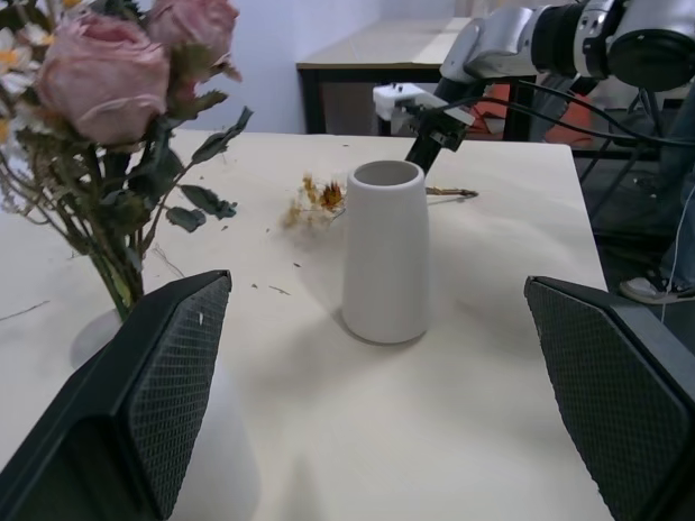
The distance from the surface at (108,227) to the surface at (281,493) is 190 millimetres.
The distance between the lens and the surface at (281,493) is 272 millimetres.
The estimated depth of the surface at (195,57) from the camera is 174 millimetres.
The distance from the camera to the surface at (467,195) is 596 millimetres.
